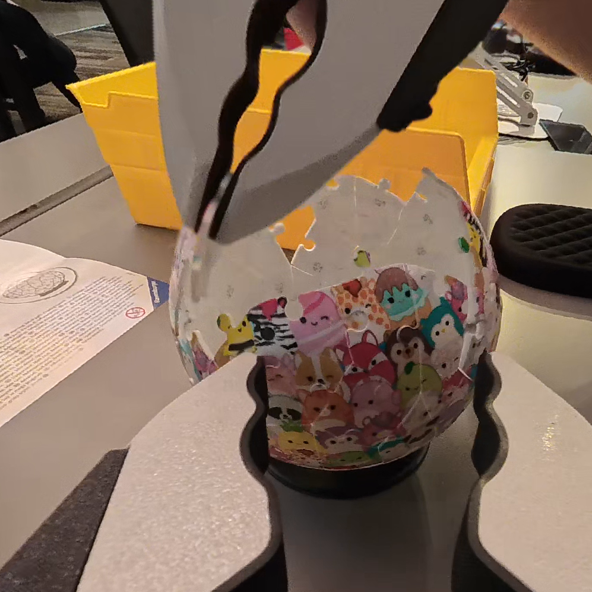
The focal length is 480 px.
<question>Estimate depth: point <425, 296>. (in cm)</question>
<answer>~14 centimetres</answer>
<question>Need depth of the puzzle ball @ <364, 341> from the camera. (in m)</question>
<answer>~0.14 metres</answer>
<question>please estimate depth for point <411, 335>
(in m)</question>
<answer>~0.14 metres</answer>
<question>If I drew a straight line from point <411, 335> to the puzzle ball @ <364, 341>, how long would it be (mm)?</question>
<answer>~15 millimetres</answer>
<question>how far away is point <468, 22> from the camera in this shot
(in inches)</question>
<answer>~5 inches</answer>
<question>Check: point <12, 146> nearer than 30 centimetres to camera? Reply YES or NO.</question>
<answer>NO</answer>
